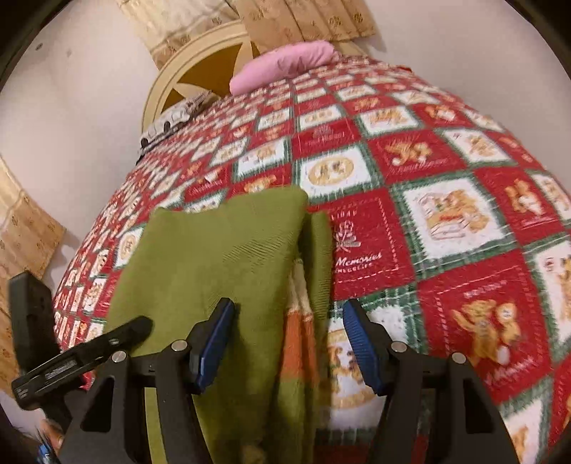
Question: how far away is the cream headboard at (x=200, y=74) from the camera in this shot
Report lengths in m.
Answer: Around 1.097 meters.

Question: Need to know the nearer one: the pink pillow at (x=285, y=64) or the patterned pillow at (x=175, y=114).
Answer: The pink pillow.

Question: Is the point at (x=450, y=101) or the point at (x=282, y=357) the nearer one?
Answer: The point at (x=282, y=357).

